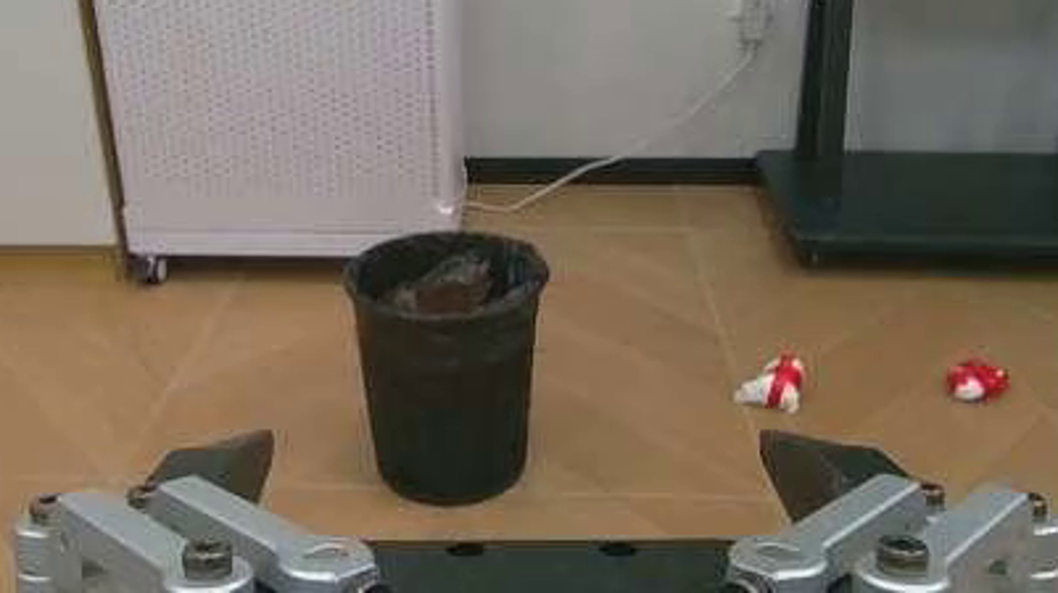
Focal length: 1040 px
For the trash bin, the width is 19 cm.
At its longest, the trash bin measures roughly 33 cm.
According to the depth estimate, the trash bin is 113 cm from the camera.
